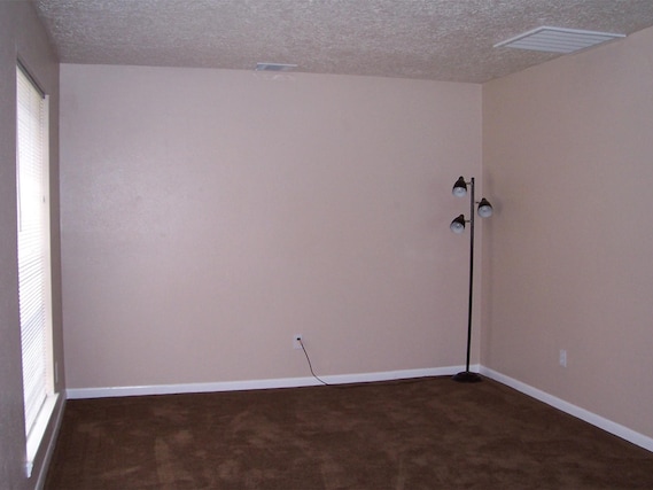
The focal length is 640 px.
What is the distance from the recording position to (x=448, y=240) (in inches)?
215

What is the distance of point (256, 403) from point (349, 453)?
118cm

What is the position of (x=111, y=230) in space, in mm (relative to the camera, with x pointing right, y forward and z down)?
(-1601, 4808, -111)

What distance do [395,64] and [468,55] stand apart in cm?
57

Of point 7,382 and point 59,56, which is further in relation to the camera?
point 59,56

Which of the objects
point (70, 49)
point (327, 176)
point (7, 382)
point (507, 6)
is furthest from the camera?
point (327, 176)

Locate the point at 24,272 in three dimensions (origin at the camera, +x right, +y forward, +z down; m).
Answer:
(-1.51, 3.24, 0.14)

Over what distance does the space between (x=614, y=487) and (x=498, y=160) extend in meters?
2.79

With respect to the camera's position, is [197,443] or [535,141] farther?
[535,141]

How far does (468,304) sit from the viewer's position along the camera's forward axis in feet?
18.1

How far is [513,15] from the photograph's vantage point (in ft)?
11.5

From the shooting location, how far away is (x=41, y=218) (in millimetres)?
3933

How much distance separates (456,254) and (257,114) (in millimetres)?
2043

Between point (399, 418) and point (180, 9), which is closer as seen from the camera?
point (180, 9)

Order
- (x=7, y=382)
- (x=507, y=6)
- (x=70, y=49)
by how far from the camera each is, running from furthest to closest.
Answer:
(x=70, y=49), (x=507, y=6), (x=7, y=382)

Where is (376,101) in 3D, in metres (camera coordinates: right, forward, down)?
(0.41, 5.24, -1.18)

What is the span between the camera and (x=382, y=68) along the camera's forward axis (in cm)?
487

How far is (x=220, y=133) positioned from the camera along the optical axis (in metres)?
4.94

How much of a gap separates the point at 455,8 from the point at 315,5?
75cm

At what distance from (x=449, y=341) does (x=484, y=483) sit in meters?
2.26

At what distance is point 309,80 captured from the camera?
5086mm

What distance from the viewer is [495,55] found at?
14.5ft

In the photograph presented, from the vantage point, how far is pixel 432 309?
17.9 feet
